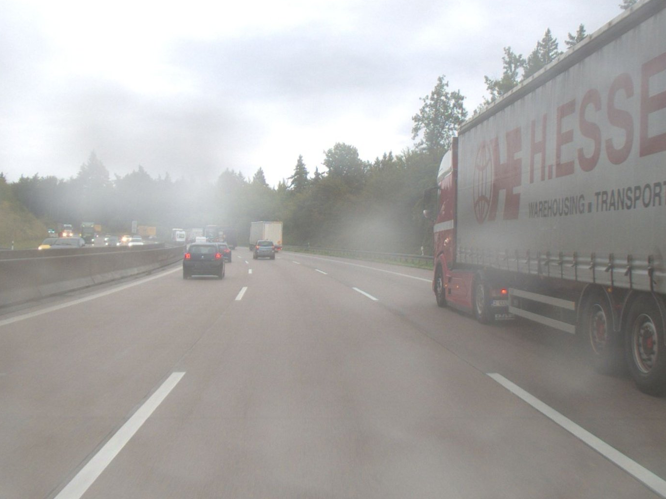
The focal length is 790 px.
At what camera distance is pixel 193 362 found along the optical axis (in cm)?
1002

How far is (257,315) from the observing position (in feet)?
54.3

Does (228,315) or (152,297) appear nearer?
(228,315)

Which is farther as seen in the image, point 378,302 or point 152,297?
point 152,297

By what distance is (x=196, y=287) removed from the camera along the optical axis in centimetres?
2562

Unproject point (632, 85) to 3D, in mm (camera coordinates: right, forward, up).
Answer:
(3248, 8564, 1697)

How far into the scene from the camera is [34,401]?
7565 millimetres

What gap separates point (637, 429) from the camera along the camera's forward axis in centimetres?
673

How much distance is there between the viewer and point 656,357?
8288mm

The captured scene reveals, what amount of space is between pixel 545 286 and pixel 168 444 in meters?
9.46

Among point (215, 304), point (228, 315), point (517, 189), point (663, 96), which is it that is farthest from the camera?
point (215, 304)

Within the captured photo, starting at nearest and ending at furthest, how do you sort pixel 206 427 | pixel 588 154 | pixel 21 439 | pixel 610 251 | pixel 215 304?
pixel 21 439 < pixel 206 427 < pixel 610 251 < pixel 588 154 < pixel 215 304

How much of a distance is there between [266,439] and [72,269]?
1925 cm

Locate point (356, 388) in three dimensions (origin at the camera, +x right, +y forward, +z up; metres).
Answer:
(0.25, 8.35, -1.40)

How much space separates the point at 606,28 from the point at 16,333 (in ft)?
32.9

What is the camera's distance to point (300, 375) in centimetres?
905

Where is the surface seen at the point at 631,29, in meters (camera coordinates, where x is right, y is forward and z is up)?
(3.31, 8.75, 2.32)

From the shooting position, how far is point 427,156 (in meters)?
71.8

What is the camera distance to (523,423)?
6845 mm

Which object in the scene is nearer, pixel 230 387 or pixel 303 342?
pixel 230 387

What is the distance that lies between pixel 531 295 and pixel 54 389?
885 centimetres

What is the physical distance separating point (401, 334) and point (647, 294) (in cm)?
529

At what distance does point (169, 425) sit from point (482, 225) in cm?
964
